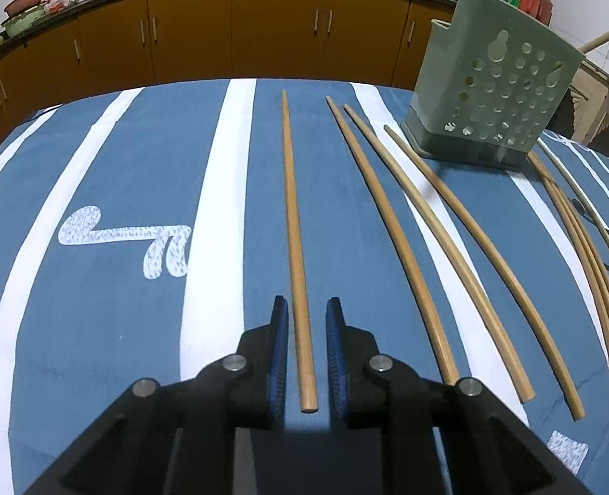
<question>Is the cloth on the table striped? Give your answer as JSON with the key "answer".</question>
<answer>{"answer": "yes"}</answer>
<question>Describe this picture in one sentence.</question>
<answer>A black two-fingered gripper reaches over a blue and white striped cloth with several wooden chopsticks lying on it, near a green holder with holes in its side and brown cabinets behind.</answer>
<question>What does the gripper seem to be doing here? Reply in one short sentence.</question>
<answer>It seems to be picking up chopsticks from the table, perhaps to put them in the holder.</answer>
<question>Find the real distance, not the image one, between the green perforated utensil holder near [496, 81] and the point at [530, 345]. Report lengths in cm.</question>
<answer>18.0 centimetres</answer>
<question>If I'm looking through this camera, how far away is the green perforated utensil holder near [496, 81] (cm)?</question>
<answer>15.6 centimetres</answer>
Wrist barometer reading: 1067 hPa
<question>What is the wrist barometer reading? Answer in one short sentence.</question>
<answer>The wrist barometer reads 1067 hPa.</answer>
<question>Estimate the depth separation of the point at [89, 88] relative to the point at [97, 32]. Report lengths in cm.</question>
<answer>21.6 centimetres</answer>
